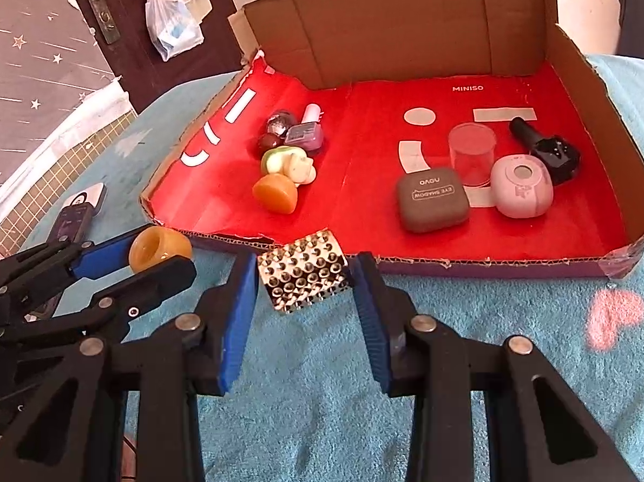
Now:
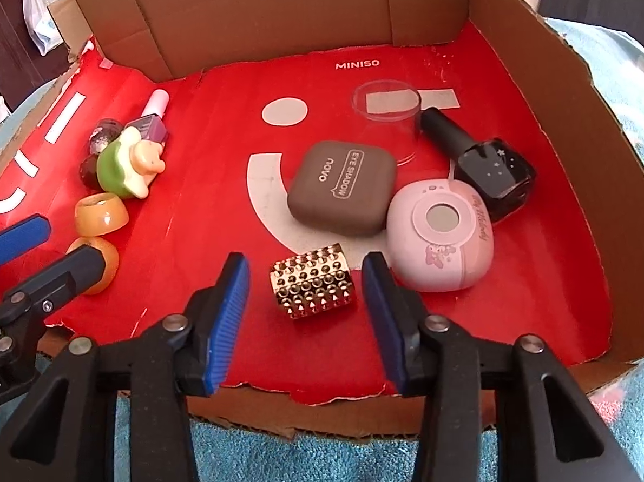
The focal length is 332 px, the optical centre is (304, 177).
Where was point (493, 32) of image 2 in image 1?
[560, 67]
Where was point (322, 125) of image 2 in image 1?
[446, 126]
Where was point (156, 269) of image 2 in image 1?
[336, 206]
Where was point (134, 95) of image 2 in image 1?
[296, 97]
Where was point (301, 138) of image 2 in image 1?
[433, 133]
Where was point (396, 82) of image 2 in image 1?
[494, 102]
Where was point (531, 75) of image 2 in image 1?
[580, 95]
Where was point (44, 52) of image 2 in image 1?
[166, 58]
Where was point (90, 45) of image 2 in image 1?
[261, 54]
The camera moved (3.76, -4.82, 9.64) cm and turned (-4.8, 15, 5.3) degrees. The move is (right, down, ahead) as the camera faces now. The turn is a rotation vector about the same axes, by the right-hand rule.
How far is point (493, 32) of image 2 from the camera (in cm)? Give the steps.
In image 1: (560, 67)
Lens distortion: too large to triangulate
Depth by eye ≈ 18.7 cm
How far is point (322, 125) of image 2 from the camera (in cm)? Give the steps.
In image 1: (446, 126)
Lens distortion: too large to triangulate
Depth by eye ≈ 21.4 cm
